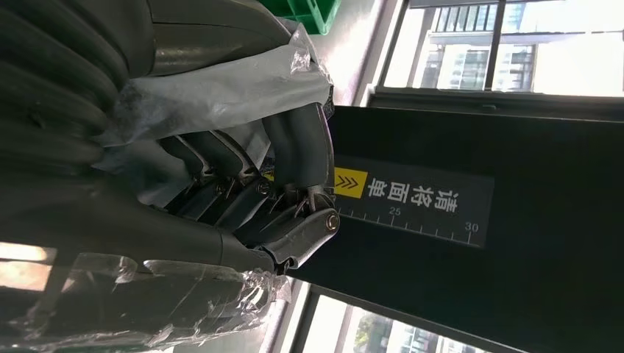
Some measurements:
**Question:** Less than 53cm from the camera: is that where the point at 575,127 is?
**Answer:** Yes

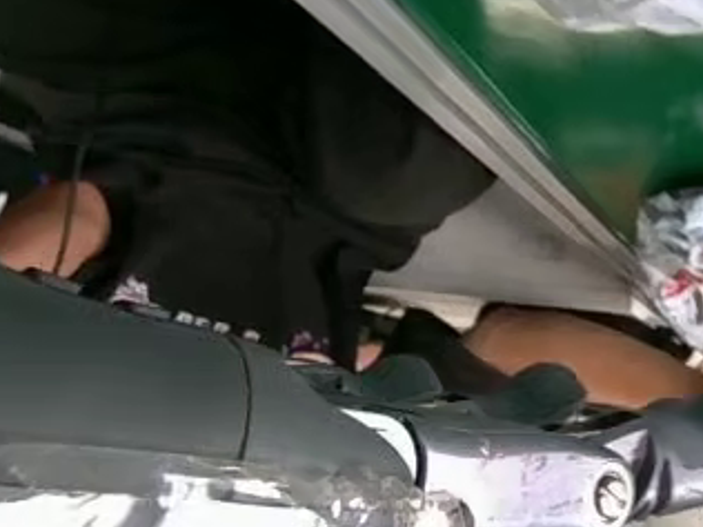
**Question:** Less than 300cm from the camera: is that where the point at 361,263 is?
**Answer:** Yes

